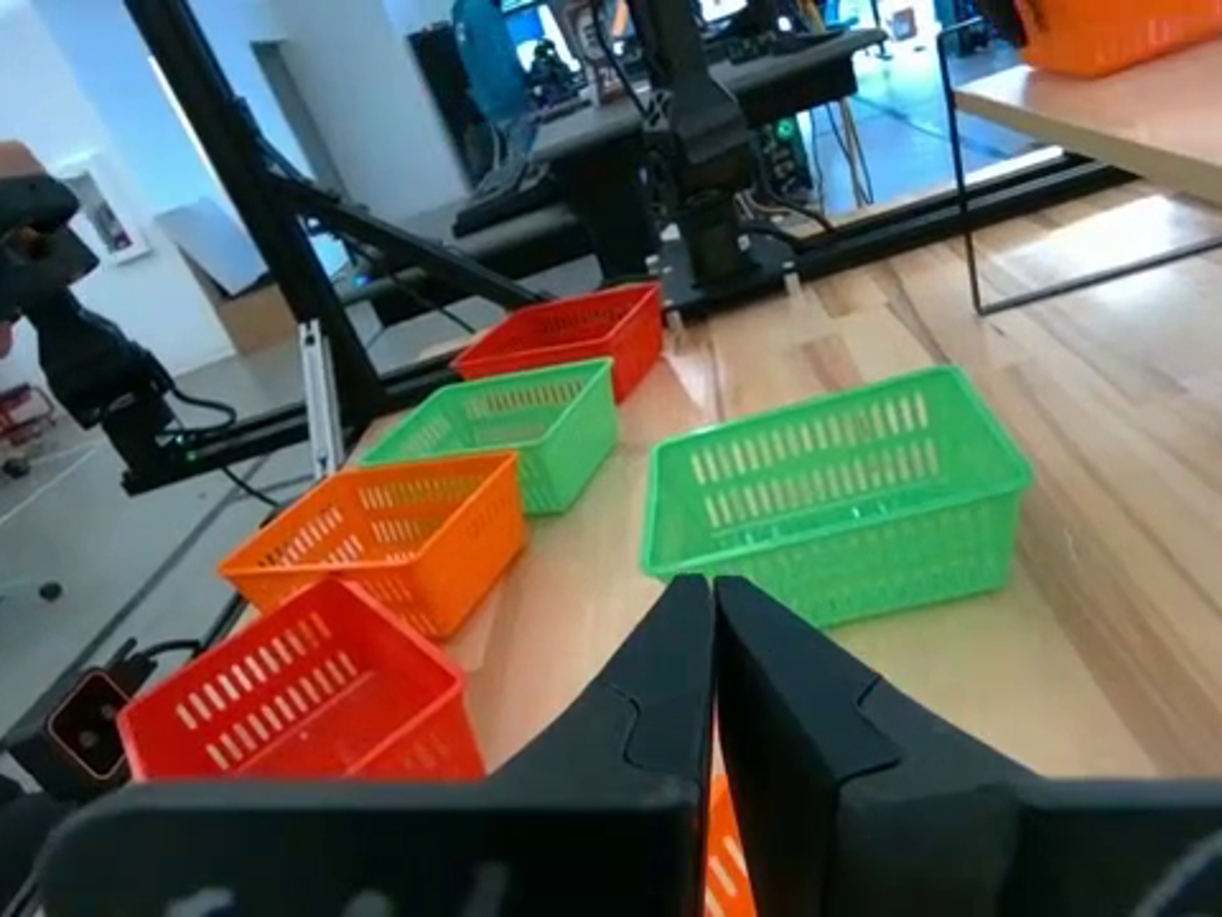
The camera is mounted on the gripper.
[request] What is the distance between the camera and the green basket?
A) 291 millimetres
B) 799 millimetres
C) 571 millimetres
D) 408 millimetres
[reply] D) 408 millimetres
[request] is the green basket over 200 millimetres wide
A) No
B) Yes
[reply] A) No
